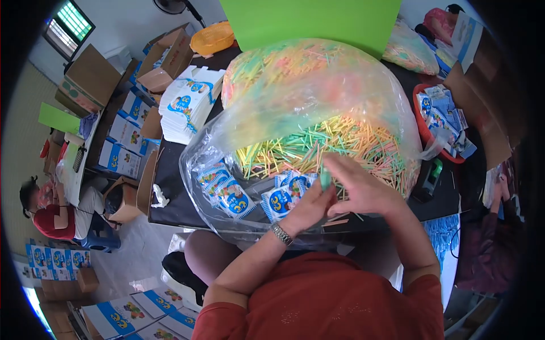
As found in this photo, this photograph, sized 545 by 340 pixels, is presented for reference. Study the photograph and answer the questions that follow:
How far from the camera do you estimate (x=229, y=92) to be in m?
0.448

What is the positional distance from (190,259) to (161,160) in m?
0.352

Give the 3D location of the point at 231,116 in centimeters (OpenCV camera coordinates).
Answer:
(-8.3, -14.2, 39.7)

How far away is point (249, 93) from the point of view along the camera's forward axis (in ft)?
1.341

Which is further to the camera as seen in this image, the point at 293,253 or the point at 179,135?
the point at 179,135

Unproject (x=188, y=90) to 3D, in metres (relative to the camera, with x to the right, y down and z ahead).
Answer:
(-0.290, -0.319, 0.552)

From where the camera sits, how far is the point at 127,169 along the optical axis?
1.153 metres

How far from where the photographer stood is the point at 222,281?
0.275 metres

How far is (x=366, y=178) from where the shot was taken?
0.844 feet

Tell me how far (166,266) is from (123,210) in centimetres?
72.8

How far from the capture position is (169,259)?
58.3 cm

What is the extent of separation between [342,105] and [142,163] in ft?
5.317

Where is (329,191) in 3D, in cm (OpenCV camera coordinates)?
(12.4, 3.2, 32.0)

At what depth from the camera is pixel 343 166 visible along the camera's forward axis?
273 millimetres

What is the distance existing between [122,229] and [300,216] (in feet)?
5.539

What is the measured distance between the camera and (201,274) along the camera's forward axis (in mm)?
383

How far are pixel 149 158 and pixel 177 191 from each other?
563 millimetres

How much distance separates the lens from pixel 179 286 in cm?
61.5

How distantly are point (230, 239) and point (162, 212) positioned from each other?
25.4 centimetres

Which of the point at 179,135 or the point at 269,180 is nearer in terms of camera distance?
the point at 269,180
